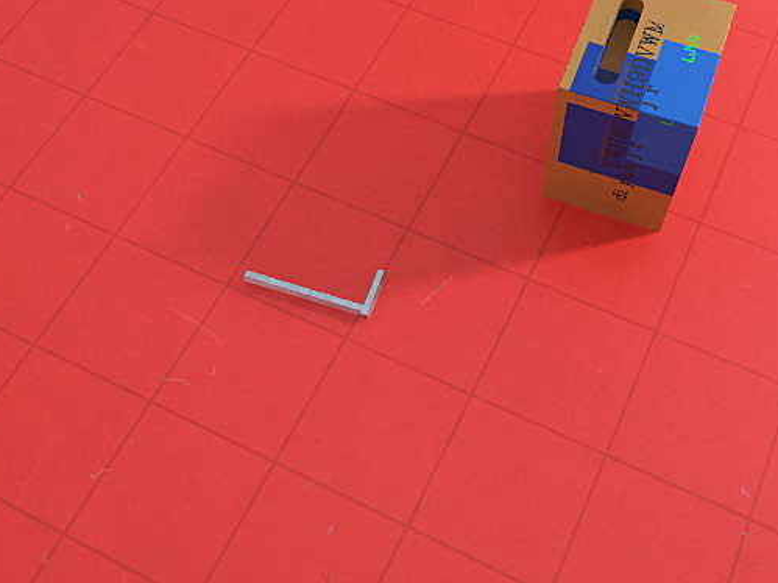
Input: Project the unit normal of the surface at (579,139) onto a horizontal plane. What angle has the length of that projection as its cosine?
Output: 0°
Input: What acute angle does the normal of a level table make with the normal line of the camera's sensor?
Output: 26°
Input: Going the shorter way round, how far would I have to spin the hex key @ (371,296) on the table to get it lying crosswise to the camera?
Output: 20°
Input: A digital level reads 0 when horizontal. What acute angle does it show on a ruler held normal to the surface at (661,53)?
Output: 90°
